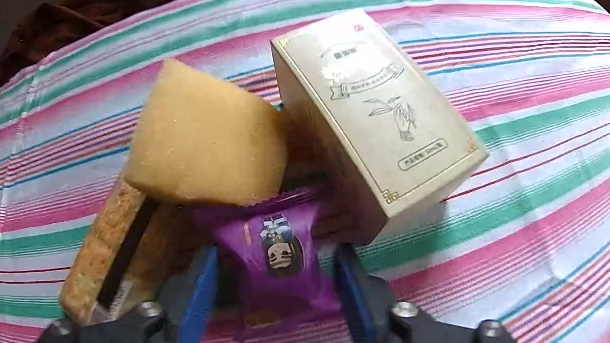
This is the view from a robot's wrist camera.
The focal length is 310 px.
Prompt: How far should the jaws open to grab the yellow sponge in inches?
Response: 2.5 inches

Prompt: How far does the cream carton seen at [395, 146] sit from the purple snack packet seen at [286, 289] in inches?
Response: 2.6 inches

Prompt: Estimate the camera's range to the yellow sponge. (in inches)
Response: 4.6 inches

